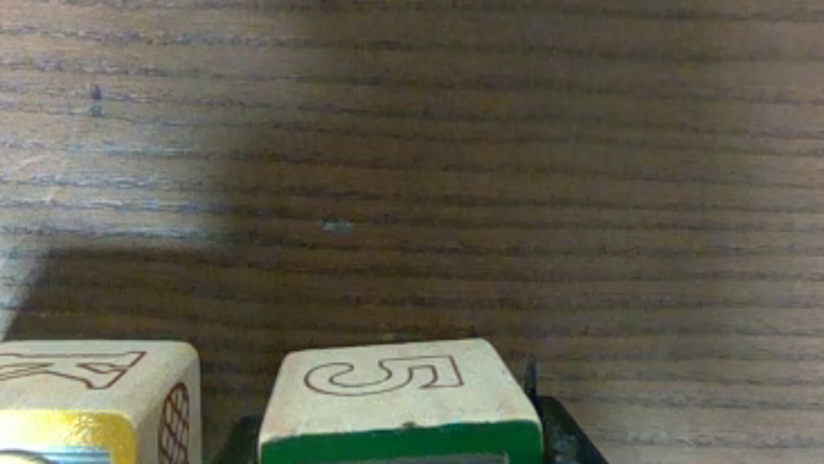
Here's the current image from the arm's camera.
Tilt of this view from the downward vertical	6°
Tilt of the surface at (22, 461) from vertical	85°
